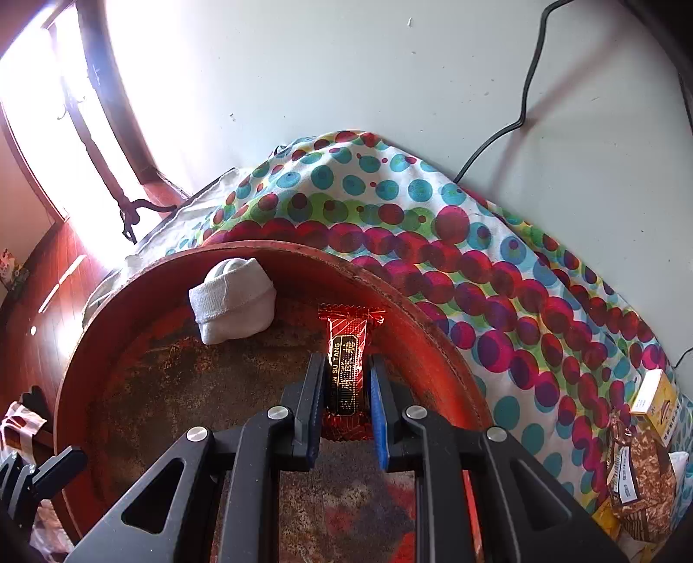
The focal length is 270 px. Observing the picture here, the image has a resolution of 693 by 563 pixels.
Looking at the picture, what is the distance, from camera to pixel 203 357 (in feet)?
0.567

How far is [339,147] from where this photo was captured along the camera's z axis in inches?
9.97

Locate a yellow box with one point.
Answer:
[654, 403]

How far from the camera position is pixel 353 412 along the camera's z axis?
0.104 meters

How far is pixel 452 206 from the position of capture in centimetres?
21.9

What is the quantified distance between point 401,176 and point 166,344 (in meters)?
0.264

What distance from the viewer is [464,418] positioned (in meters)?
0.127

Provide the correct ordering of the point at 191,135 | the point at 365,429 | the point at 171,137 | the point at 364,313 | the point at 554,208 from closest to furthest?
the point at 365,429 → the point at 364,313 → the point at 554,208 → the point at 191,135 → the point at 171,137

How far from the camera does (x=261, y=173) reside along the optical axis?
0.295 meters

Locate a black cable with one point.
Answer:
[523, 107]

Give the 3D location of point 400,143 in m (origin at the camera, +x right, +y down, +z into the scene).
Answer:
(0.062, -0.172, 0.265)

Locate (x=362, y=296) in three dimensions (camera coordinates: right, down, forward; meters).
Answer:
(0.010, 0.001, 0.168)

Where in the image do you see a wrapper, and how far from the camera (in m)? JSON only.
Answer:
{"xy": [347, 360], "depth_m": 0.113}

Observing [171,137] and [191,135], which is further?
[171,137]

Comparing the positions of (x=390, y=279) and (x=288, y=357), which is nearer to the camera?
(x=288, y=357)

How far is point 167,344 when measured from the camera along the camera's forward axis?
0.177m

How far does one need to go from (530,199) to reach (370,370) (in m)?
0.235

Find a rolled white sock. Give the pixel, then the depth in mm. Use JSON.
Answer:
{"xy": [234, 303], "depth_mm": 151}

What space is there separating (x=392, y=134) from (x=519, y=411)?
0.984ft

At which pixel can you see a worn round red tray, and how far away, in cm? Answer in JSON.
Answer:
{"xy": [434, 332], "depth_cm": 14.4}

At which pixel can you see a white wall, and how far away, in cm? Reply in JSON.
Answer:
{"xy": [390, 87], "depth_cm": 21.5}

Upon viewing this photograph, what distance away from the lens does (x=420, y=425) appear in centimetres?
7.1

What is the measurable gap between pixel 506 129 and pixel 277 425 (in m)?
0.264
